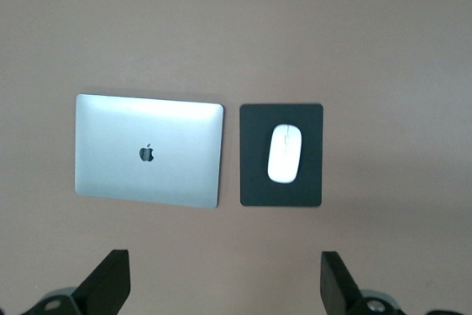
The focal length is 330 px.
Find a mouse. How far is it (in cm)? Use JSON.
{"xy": [283, 154], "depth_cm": 63.0}
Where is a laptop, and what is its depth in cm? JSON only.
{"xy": [117, 150], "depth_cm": 66.6}
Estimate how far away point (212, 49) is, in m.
0.641
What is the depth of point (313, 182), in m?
0.655
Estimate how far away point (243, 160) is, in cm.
66.0
